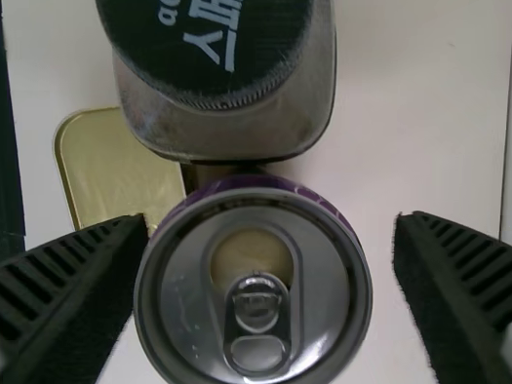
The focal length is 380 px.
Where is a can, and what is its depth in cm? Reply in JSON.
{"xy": [255, 296], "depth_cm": 8.9}
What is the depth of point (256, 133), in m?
0.103
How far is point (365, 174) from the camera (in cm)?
24.4
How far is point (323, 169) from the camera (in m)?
0.240
